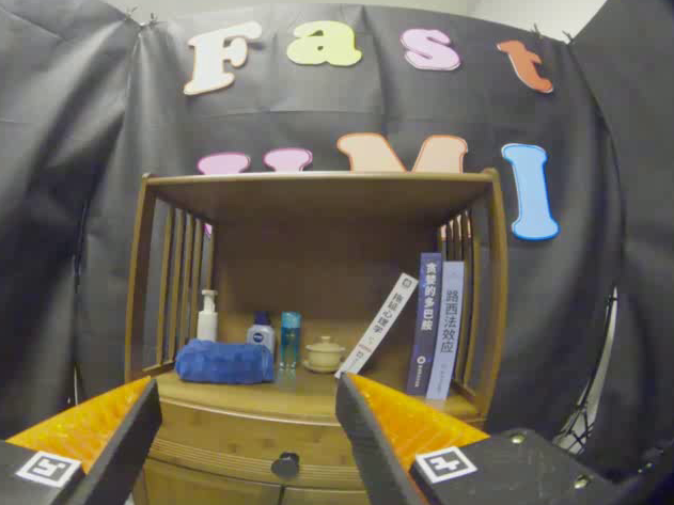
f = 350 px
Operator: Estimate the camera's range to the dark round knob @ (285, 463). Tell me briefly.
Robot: Depth: 391mm.
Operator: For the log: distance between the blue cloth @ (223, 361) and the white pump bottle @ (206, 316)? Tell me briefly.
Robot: 192mm
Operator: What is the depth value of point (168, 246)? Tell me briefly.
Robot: 582mm or so.
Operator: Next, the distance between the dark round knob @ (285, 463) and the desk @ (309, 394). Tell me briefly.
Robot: Estimated: 159mm.
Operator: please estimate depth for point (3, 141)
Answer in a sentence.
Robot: I'd estimate 475mm.
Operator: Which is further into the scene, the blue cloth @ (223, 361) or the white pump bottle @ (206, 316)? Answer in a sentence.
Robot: My answer is the white pump bottle.
